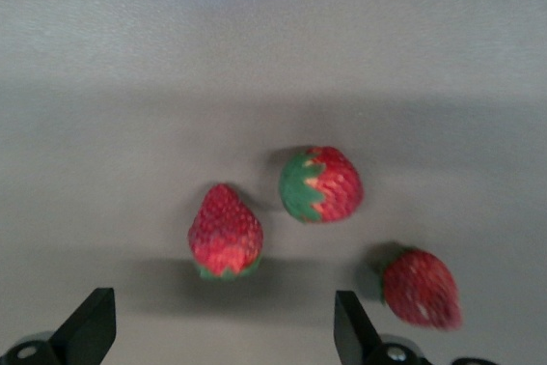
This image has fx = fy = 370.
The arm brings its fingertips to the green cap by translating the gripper one inch to the right, two inches up and one inch back.
